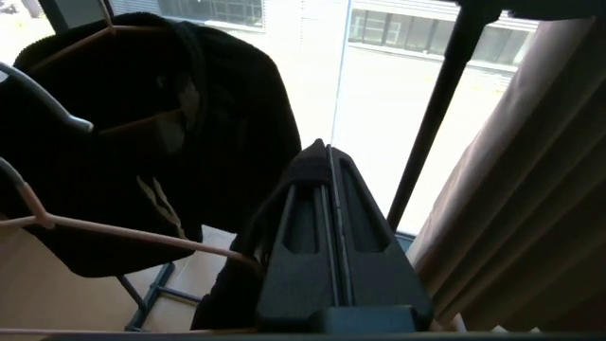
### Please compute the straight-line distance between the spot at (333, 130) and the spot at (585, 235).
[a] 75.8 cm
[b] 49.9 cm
a

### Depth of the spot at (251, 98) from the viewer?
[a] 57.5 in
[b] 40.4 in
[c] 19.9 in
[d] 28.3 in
c

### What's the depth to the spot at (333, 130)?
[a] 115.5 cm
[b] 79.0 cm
a

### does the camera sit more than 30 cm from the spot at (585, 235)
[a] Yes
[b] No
a

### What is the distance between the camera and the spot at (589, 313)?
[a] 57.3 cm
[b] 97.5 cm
b

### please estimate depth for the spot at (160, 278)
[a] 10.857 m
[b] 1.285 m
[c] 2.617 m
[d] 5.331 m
b

